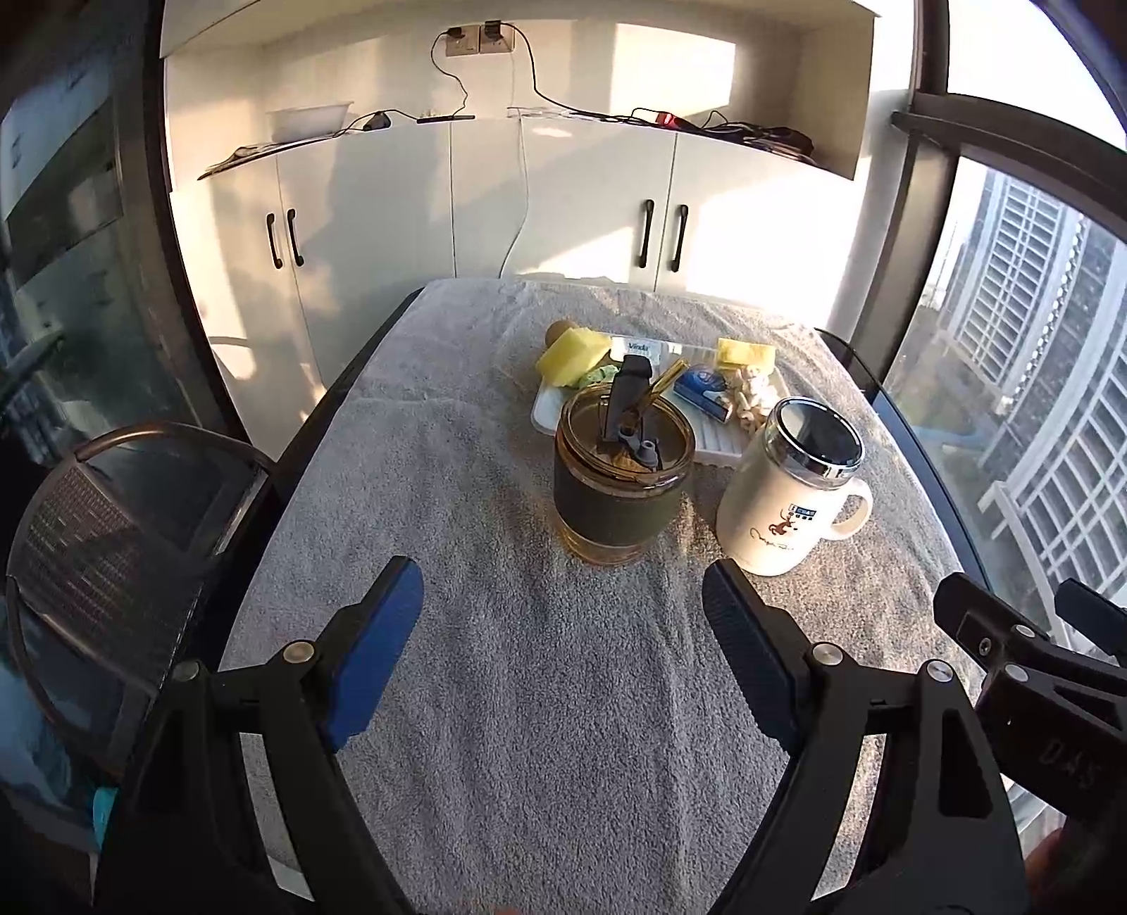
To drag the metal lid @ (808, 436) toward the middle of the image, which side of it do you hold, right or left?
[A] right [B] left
B
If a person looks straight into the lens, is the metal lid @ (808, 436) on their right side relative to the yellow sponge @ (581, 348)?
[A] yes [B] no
B
